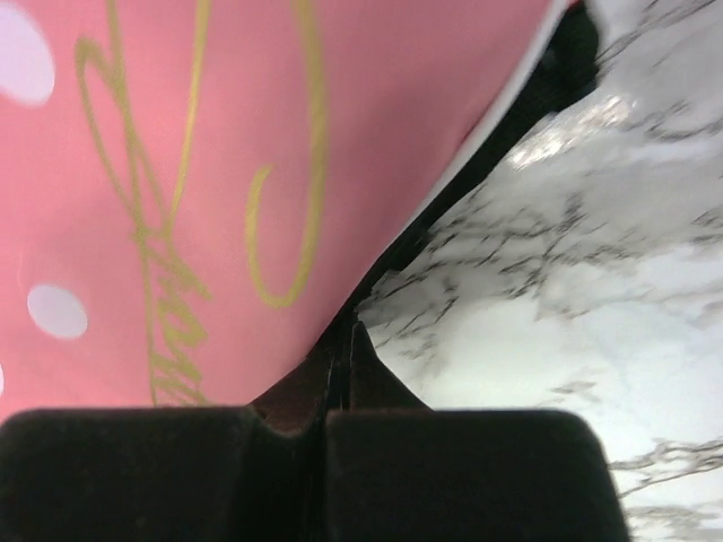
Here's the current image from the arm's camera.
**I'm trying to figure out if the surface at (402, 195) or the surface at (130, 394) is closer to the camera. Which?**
The surface at (402, 195).

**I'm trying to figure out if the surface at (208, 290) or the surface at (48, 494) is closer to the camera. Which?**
The surface at (48, 494).

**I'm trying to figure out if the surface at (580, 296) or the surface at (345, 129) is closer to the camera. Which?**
The surface at (345, 129).

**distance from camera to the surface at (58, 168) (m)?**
Roughly 0.121 meters.

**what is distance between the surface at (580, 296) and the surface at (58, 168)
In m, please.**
Roughly 0.156 meters.

